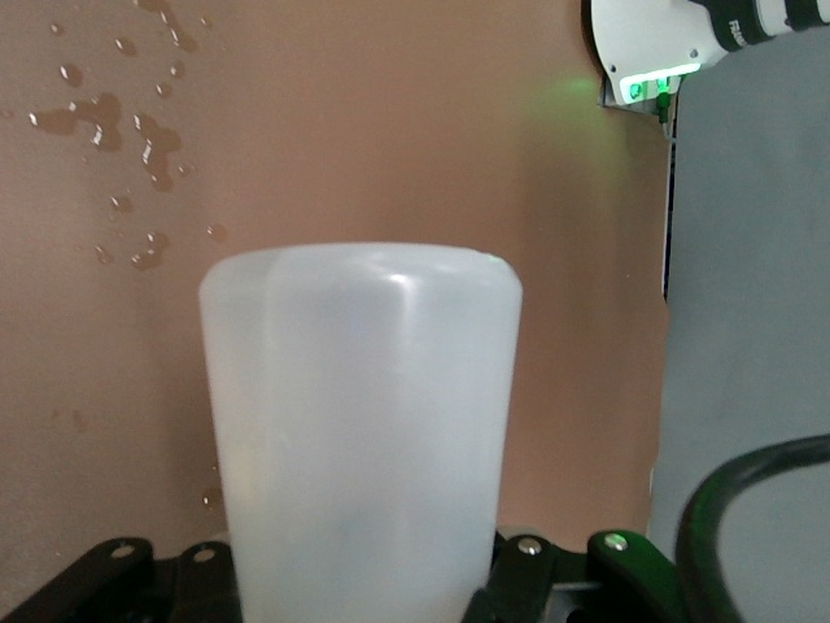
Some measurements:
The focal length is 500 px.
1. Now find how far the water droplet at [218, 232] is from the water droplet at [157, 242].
About 3.4 cm.
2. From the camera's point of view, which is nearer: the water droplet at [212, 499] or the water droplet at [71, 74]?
The water droplet at [71, 74].
